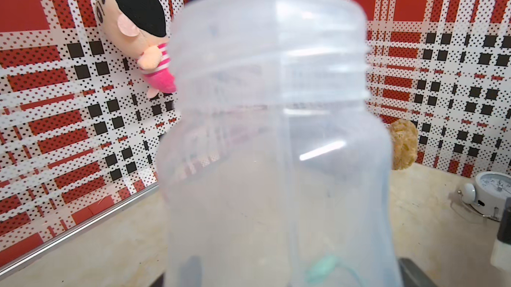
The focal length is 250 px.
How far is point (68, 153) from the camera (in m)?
0.442
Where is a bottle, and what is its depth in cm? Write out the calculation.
Pixel: (313, 196)
Edge pixels: (158, 173), (389, 171)
Apparent span = √((389 - 158)² + (173 - 171)²) = 231 px
Actual span ≈ 6.6 cm
Distance from the camera = focal length × actual span / apparent span = 250 × 6.6 / 231 = 7.1 cm
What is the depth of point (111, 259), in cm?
38.1
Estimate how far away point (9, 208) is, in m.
0.396
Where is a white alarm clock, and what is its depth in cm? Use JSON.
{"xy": [485, 193], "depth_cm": 44.1}
